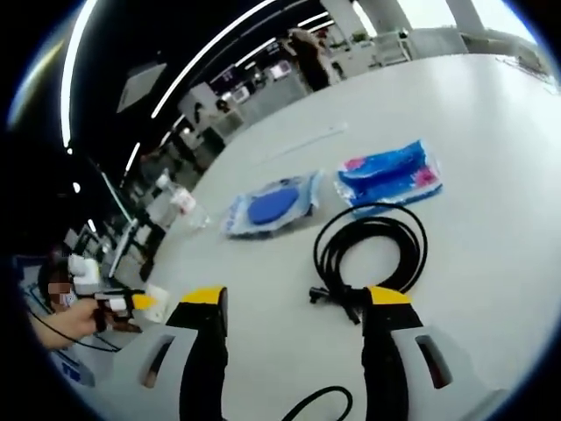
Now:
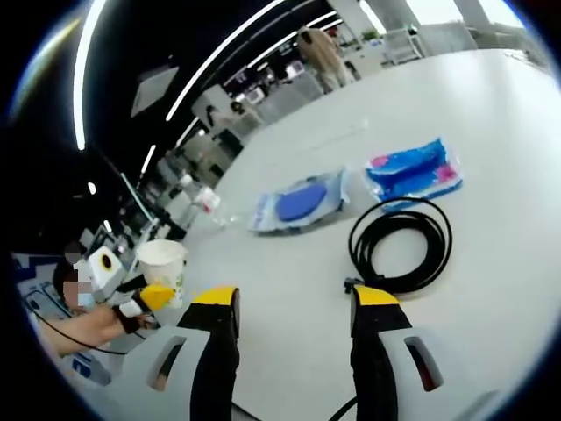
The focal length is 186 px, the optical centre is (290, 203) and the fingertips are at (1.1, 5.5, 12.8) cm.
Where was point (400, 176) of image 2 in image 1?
[374, 180]
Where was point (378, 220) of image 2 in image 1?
[347, 226]
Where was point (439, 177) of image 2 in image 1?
[417, 181]
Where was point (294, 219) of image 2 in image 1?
[264, 223]
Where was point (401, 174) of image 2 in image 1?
[376, 177]
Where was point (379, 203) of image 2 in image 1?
[349, 209]
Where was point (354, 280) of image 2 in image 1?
[320, 289]
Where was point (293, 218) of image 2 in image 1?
[263, 222]
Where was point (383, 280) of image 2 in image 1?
[350, 291]
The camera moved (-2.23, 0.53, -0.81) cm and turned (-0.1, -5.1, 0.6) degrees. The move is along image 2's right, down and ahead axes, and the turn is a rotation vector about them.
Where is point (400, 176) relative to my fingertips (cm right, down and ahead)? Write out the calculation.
In image 1: (374, 180)
Lens distortion: too large to triangulate
Depth ≈ 22.2 cm
Right of the camera ≈ 15.0 cm
Down from the camera ≈ -3.7 cm
From the fingertips = (right, down, depth) - fingertips = (15.0, -3.7, 22.2) - (1.1, 5.5, 12.8) = (13.9, -9.2, 9.4) cm
Between the fingers? no
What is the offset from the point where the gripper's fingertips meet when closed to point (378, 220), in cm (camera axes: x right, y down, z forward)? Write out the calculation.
In image 1: (347, 226)
Lens distortion: too large to triangulate
Depth ≈ 21.0 cm
Right of the camera ≈ 10.7 cm
Down from the camera ≈ 2.1 cm
From the fingertips = (right, down, depth) - fingertips = (10.7, 2.1, 21.0) - (1.1, 5.5, 12.8) = (9.6, -3.4, 8.2) cm
Between the fingers? no
